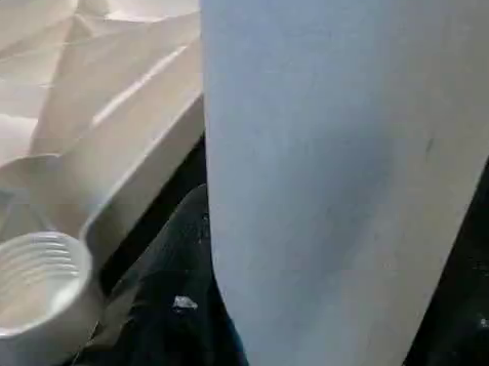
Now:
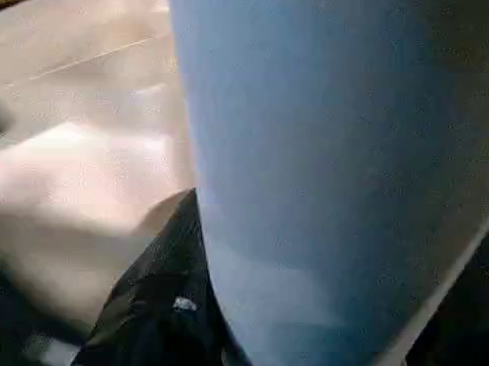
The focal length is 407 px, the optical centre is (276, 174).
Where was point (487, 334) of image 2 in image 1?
on the gripper
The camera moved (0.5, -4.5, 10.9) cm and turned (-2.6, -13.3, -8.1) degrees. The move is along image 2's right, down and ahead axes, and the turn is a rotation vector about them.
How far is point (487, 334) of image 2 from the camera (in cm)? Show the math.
Match in image 1: it moves with the camera, so can't triangulate
Depth by eye ≈ 6.5 cm
